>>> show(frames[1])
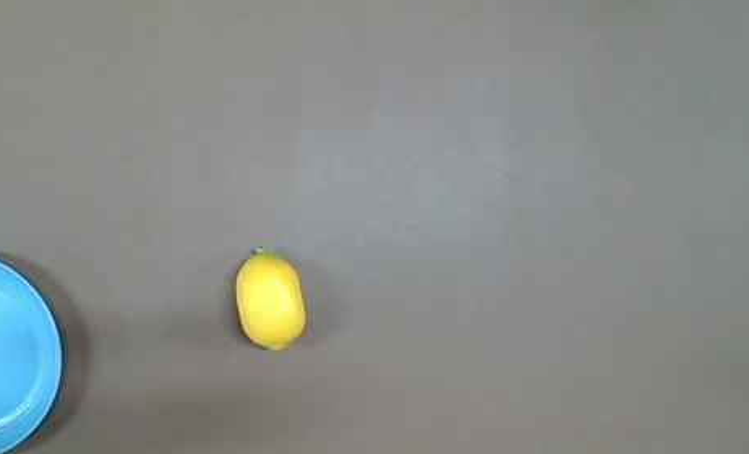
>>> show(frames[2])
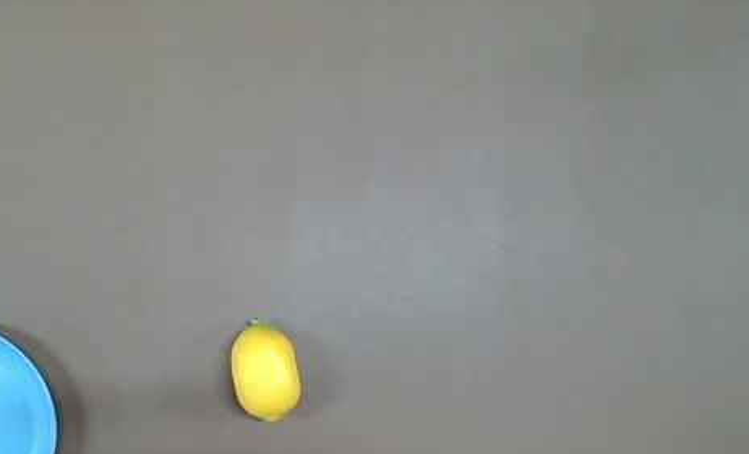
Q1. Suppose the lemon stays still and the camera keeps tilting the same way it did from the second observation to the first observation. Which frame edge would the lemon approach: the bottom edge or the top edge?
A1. the top edge

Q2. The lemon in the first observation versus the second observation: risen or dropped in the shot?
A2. risen

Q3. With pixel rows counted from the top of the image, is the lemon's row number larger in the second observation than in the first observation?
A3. yes

